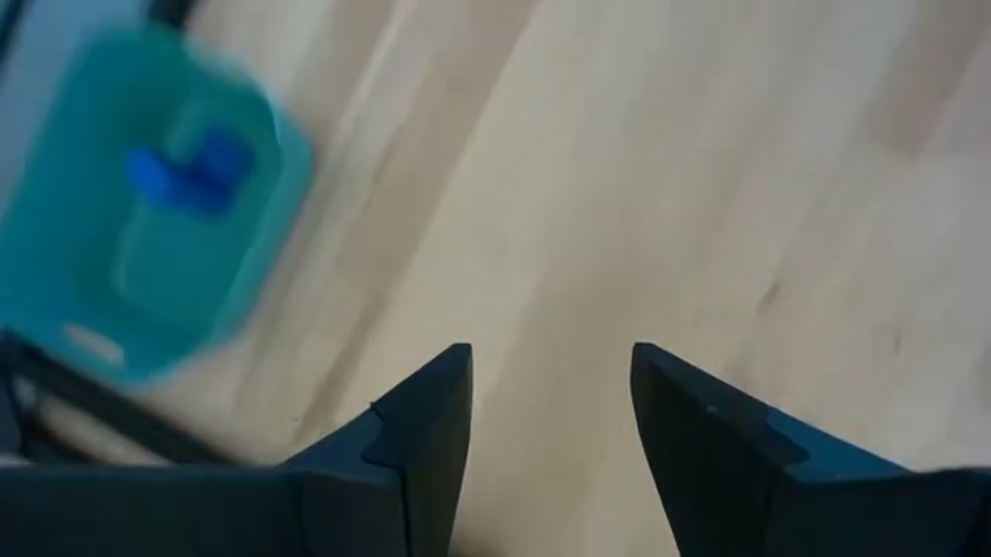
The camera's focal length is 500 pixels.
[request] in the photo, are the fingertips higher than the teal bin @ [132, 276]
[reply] no
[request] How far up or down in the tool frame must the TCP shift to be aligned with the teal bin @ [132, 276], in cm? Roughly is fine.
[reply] down 7 centimetres
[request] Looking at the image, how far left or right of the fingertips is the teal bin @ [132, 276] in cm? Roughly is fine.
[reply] left 29 centimetres
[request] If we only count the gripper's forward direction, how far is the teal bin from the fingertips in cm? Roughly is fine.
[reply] 26 centimetres
